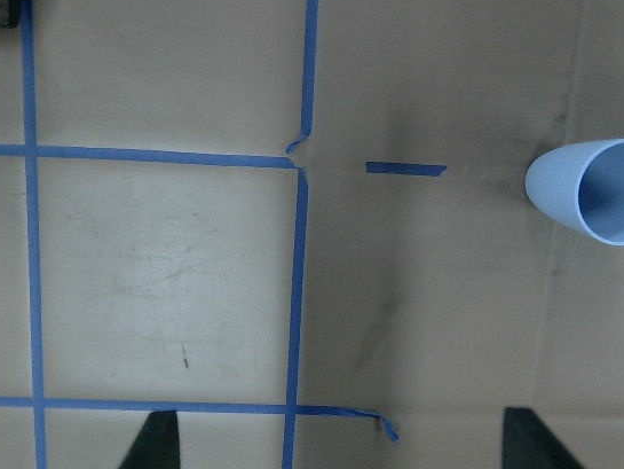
Input: Is the point at (16, 16) nearer than 23 inches to the camera or not? Reply YES or NO.
Output: YES.
Input: Distance from camera to the point at (361, 148): does it exceed 30 inches? Reply YES or NO.
Output: NO.
Input: I'd like the distance from the camera to the point at (553, 460). Round it.
Output: Approx. 5 inches.
Input: What's the depth of the point at (22, 218) in this frame? Round it.
Output: Approx. 18 inches.
Input: i need the depth for the point at (520, 284)
Round it.
Output: Approx. 20 inches.
